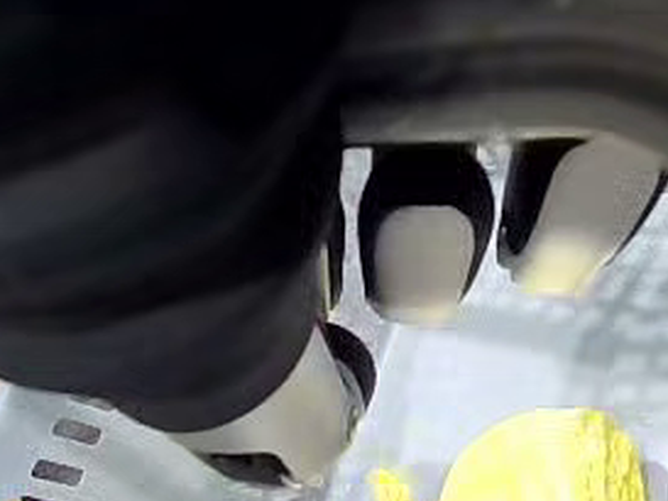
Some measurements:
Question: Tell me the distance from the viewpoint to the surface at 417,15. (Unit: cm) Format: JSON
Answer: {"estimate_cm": 6.3}

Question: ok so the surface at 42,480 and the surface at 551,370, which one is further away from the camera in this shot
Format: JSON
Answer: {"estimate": "surface at 551,370"}

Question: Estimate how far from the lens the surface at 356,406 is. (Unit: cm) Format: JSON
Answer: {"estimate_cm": 11.6}

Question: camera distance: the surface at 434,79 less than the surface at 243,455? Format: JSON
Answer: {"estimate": true}

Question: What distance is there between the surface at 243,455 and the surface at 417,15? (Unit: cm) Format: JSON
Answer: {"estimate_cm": 6.5}

